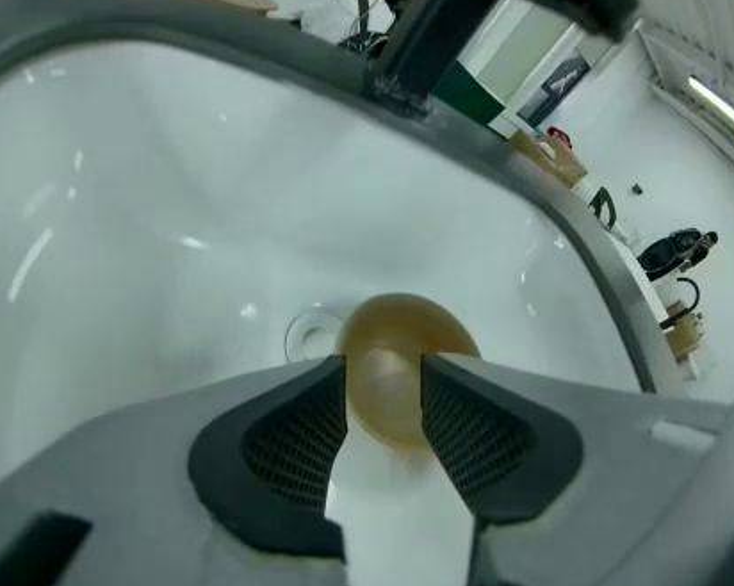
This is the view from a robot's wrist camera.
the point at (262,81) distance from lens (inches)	4.7
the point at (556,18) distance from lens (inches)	66.2
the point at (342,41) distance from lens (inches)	31.8
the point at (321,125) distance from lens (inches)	5.7
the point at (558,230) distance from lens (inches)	9.4
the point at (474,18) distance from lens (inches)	4.2
